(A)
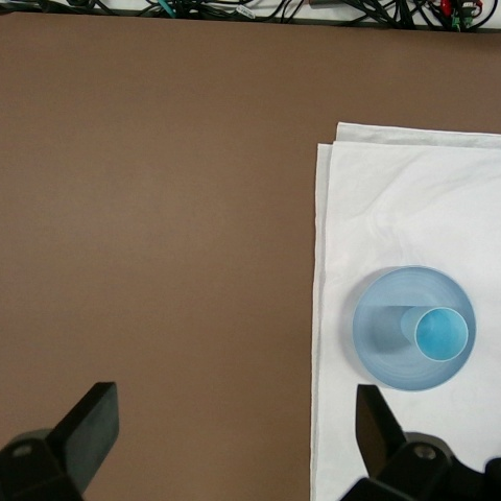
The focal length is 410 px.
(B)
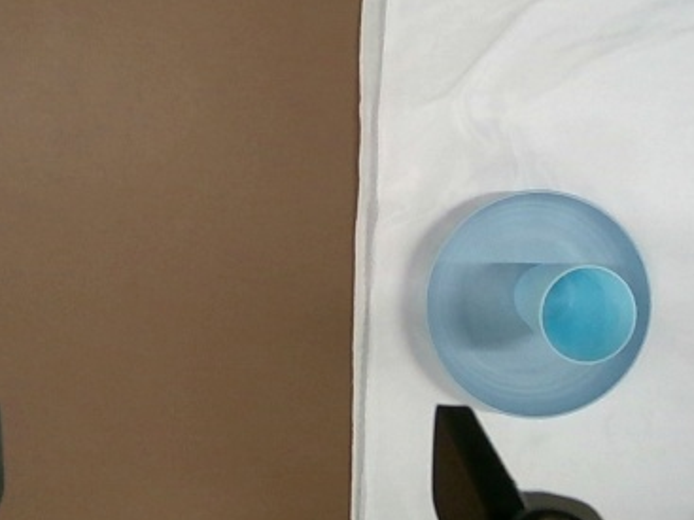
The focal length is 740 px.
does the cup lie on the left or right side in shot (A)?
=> right
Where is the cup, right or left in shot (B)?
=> right
